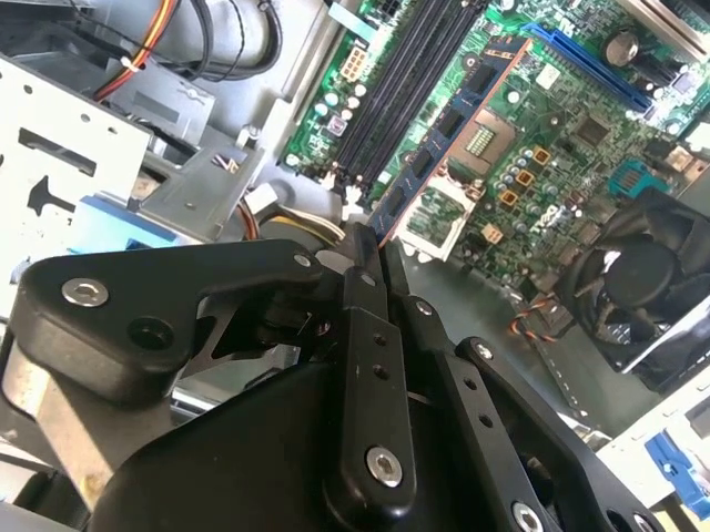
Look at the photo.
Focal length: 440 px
| distance from camera to the spot at pixel <393, 446> (centimeters) | 7 |
| depth order the spot at pixel <577, 195> vs the spot at pixel <386, 37> - farther | spot at pixel <577, 195> |
| Euclidean the spot at pixel <463, 309>–the spot at pixel <419, 215> (centimeters) | 8 |
| the spot at pixel <419, 215> z distance from camera (centimeters) | 34 |
